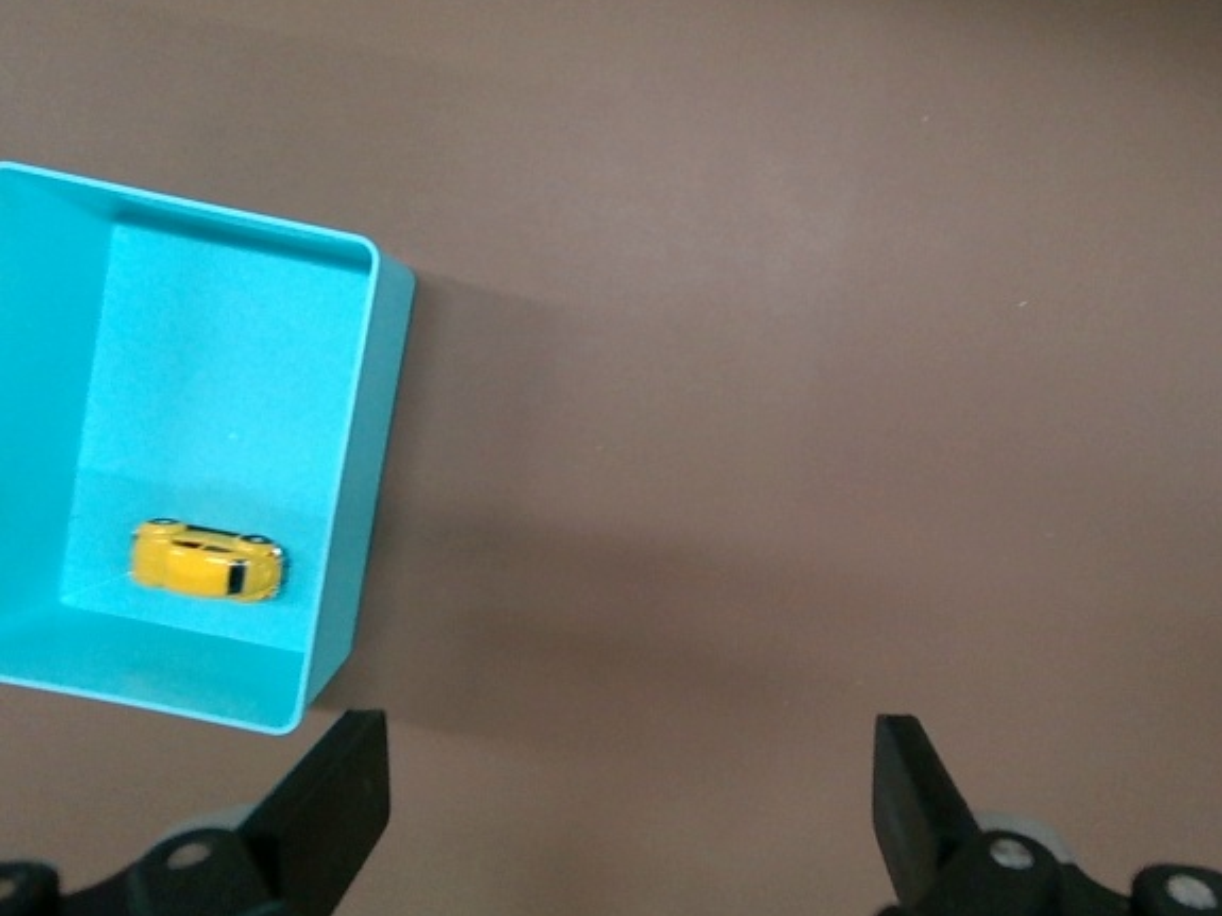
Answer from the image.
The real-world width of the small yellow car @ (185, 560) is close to 4.8 cm.
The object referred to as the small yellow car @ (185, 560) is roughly 10.1 cm long.
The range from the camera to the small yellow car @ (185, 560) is 56.0 cm.
